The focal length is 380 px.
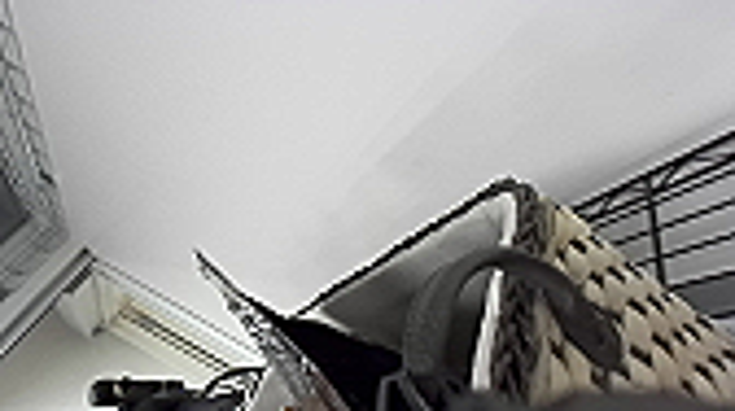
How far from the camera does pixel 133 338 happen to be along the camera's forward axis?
90.96 inches

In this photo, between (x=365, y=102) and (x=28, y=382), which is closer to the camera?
(x=365, y=102)

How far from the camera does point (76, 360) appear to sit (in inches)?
84.37

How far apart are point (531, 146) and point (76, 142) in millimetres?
867

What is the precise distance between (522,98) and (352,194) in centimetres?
28.8

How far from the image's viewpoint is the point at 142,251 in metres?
1.135

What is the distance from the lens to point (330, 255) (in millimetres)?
749

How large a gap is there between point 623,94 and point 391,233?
0.369 meters

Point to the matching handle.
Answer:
(535, 273)

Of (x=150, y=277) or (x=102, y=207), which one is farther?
(x=150, y=277)

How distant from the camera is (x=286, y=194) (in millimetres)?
654

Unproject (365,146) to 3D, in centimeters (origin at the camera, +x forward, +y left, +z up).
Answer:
(50.5, -1.1, 8.3)

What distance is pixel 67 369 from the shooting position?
6.927ft

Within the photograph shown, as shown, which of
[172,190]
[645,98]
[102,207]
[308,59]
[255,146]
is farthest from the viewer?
[102,207]

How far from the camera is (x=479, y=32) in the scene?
1.133ft

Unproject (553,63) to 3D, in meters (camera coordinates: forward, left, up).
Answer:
(0.338, -0.175, 0.130)

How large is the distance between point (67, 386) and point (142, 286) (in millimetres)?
1261

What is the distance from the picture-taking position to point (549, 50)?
33.2 cm
